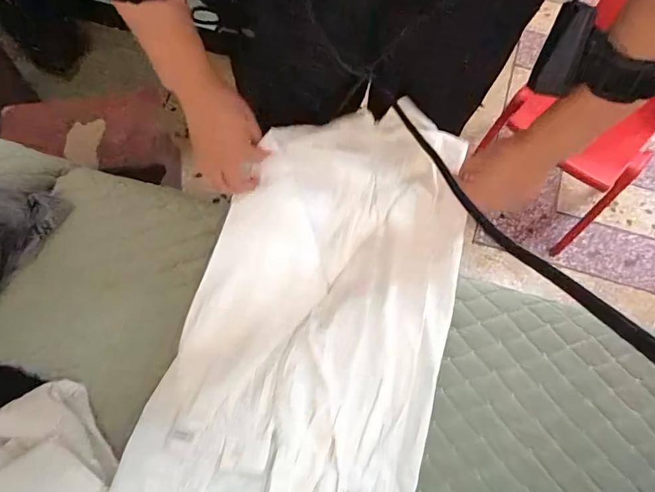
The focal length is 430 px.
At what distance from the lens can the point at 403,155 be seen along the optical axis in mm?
627

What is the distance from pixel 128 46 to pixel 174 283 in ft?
3.35

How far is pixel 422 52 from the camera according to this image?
58.1 centimetres

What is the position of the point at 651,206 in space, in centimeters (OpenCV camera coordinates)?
(90.7, -10.9, 121.2)

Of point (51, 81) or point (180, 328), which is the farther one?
point (51, 81)

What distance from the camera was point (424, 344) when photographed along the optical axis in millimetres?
548

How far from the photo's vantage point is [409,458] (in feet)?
1.71

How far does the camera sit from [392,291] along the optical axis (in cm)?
56.7

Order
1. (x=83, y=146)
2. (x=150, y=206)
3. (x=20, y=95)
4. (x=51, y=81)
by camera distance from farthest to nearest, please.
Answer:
1. (x=20, y=95)
2. (x=51, y=81)
3. (x=83, y=146)
4. (x=150, y=206)

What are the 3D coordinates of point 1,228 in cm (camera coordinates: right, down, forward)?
(-46.4, -2.4, 62.7)

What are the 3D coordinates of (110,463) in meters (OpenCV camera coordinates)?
(-0.268, 0.269, 0.523)

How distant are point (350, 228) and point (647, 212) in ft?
3.47

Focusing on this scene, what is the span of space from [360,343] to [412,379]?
0.265 ft

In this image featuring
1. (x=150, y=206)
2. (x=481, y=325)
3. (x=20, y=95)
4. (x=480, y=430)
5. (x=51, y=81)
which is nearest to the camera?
(x=480, y=430)

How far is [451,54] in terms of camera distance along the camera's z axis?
0.57 meters

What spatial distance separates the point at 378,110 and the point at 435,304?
28.8 cm

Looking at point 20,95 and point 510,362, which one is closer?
point 510,362

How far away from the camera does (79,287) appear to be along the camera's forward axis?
2.097 ft

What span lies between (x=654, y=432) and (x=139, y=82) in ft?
4.79

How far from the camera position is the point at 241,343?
0.58 m

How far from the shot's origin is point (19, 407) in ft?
1.75

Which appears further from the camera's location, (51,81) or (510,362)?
(51,81)

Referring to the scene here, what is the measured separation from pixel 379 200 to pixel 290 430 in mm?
330
